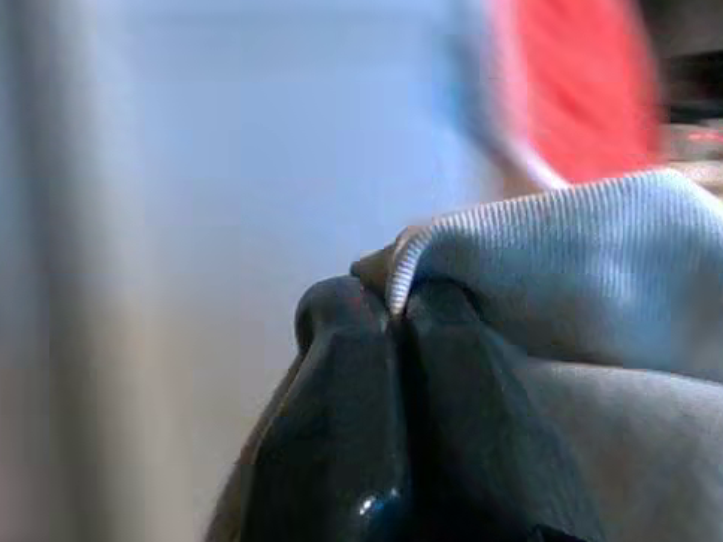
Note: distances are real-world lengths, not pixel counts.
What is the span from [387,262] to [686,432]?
0.048m

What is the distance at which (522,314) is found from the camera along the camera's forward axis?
95 mm

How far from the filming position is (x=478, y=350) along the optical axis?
0.235 ft

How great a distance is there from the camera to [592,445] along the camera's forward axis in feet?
0.296

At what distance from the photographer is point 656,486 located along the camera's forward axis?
3.26 inches

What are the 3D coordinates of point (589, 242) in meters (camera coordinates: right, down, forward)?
(0.035, -0.004, 0.093)

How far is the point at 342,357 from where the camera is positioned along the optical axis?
6.9 cm

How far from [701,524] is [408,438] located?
44mm

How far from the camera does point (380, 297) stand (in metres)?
0.090

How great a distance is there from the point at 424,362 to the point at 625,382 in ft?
0.146

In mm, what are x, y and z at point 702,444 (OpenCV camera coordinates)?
(47, 24, 85)

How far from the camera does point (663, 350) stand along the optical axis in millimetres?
98

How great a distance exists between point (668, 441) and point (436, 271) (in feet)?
0.130

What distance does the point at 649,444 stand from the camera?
87mm

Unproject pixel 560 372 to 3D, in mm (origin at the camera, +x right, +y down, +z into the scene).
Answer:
(32, 17, 100)

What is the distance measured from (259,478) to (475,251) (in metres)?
0.047

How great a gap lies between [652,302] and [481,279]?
2.9 cm

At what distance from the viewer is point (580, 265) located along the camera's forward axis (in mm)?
93
